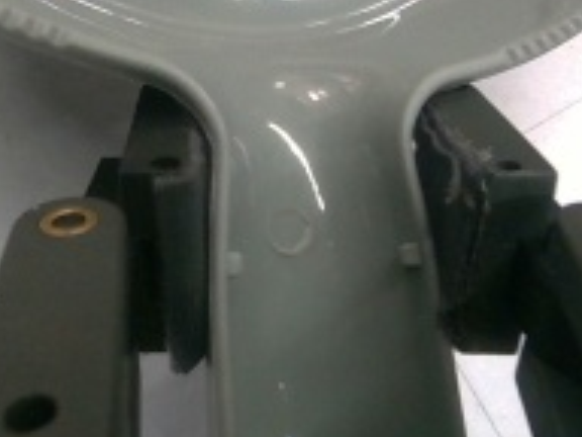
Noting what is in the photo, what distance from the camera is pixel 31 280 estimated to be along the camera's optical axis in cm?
6.1

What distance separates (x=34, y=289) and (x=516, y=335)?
55mm

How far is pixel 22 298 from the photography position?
0.059 m

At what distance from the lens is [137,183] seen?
0.231 feet

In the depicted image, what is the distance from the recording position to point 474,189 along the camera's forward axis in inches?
2.87

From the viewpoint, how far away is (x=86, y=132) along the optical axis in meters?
0.133

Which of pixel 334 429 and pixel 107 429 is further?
pixel 334 429

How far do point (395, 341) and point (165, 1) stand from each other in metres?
0.061

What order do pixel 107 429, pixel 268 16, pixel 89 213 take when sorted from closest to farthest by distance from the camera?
1. pixel 107 429
2. pixel 89 213
3. pixel 268 16

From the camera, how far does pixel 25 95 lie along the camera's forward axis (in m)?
0.130

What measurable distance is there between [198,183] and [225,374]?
0.074ft

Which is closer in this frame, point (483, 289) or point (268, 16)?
point (483, 289)

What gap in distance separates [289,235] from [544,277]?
2.9 cm

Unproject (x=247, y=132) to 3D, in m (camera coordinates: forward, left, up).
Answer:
(0.087, 0.006, 0.012)

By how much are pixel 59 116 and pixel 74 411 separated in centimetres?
9.4

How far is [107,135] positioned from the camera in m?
0.134

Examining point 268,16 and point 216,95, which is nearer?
point 216,95

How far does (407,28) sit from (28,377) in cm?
7.6

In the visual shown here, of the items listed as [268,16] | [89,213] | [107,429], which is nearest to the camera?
[107,429]

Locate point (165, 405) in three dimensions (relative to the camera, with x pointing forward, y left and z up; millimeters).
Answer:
(123, 24, -35)

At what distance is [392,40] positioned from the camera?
99 mm

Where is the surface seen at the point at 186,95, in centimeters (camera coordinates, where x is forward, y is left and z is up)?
(7.9, 1.3, 1.5)

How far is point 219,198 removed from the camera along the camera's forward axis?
0.080 meters
